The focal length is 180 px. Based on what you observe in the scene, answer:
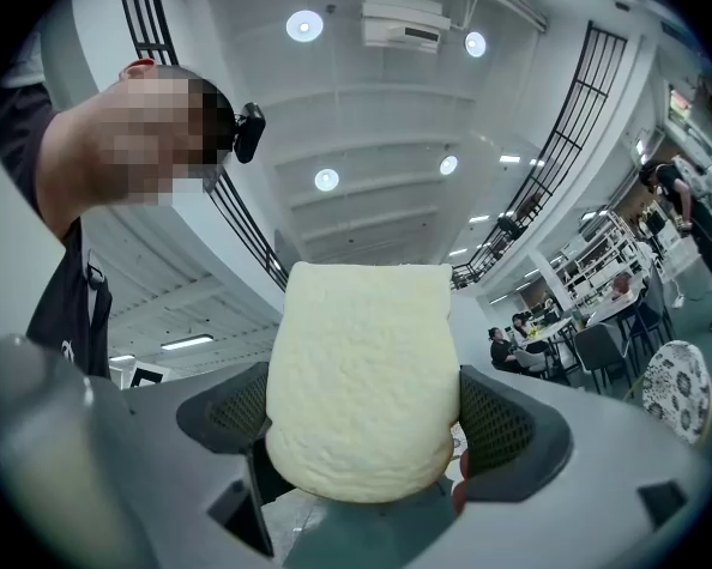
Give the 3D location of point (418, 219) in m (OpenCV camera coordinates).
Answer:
(2.564, -2.636, 6.862)

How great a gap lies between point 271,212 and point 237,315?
252.8cm

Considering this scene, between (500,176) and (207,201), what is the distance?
8.431m

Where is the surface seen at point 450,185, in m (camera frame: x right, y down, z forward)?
(3.411, -3.599, 5.567)

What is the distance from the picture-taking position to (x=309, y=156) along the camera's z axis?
3803 mm

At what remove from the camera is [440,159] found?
15.741 ft

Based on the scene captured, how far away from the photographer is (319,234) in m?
6.132

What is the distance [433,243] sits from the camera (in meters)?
7.980

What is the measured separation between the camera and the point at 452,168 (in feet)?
12.278

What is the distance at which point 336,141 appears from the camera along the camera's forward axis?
369.2 centimetres

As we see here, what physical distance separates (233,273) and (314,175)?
13.229ft

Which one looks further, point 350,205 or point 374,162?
point 350,205

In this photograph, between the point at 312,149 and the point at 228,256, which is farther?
the point at 312,149

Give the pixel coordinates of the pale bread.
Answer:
(362, 381)

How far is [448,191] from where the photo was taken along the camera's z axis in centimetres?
576.6

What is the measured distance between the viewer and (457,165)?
4.907m

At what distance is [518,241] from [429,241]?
4.658 meters

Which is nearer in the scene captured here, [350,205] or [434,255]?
[350,205]
